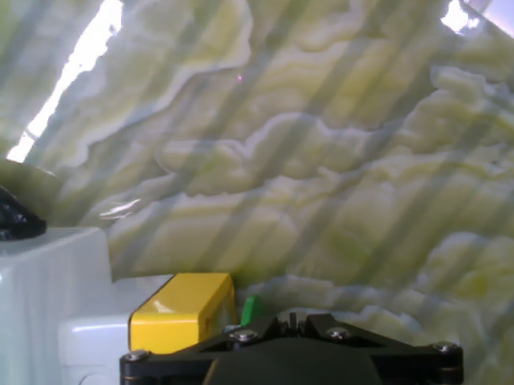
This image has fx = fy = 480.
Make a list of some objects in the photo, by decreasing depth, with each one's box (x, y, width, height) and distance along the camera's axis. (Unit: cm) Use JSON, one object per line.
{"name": "green plastic object", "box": [241, 295, 25, 31], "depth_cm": 25.0}
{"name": "yellow box", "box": [130, 274, 107, 80], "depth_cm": 22.2}

